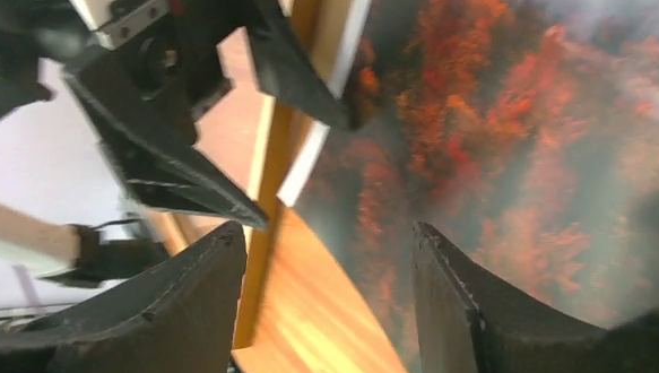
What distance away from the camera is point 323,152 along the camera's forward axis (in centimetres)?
34.6

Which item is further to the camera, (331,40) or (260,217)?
(331,40)

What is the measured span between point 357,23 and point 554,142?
0.168 m

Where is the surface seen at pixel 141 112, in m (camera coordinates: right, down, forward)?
(-0.089, -0.035, 0.232)

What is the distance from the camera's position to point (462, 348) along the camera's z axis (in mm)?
77

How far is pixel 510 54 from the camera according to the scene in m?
0.205

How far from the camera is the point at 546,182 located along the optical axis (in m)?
0.190

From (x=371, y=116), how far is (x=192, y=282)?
8.35 inches

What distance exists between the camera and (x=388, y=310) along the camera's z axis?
0.918 ft

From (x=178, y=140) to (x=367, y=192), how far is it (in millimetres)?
117

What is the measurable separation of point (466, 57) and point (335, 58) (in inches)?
5.02

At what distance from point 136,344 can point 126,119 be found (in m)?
0.173

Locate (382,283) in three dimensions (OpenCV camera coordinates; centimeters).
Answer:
(3.2, 5.7, 28.6)

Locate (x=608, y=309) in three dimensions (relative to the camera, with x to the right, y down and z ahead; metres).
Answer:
(0.100, 0.044, 0.171)

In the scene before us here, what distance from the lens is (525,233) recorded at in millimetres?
199

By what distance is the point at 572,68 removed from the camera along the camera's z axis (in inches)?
7.10

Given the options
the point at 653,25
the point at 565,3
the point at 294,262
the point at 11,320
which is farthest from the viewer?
the point at 11,320

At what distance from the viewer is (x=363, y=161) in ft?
0.998

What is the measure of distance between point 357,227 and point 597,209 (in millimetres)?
159

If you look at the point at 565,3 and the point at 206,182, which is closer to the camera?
the point at 565,3

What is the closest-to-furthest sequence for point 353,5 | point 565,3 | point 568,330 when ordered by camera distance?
point 568,330
point 565,3
point 353,5

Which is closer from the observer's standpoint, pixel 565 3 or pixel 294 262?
pixel 565 3

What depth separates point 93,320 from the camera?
7.7cm
